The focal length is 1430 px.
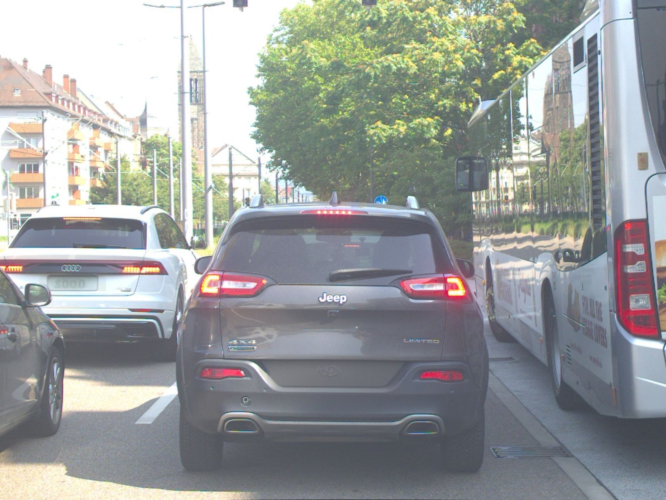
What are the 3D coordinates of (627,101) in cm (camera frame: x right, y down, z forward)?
(167, -84, 808)

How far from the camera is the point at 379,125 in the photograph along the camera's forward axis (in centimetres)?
6652

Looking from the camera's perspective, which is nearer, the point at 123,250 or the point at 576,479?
the point at 576,479

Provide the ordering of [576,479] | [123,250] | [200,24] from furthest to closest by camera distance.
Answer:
[200,24] > [123,250] > [576,479]

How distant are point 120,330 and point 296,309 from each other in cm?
679

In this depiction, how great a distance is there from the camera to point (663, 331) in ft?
26.4

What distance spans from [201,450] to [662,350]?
272 centimetres

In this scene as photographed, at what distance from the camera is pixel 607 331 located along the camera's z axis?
8774 millimetres

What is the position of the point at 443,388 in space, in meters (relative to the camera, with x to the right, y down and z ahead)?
(0.61, 0.76, 7.84)

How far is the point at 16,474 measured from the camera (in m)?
8.60

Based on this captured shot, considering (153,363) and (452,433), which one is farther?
(153,363)

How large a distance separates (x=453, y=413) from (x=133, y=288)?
7023 mm

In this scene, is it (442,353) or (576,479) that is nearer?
(442,353)

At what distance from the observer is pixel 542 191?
7955 millimetres

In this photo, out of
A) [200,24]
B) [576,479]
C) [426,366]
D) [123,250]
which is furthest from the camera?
[200,24]

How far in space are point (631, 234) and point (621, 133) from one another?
0.57m

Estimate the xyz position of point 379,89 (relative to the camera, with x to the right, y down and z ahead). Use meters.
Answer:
(2.13, -7.27, 65.02)

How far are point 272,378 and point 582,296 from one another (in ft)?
9.07

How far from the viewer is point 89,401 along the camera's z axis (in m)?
11.9

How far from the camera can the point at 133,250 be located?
47.3 feet

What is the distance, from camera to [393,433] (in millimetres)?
7820

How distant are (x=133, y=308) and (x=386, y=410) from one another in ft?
22.3

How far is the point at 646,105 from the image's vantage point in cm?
800
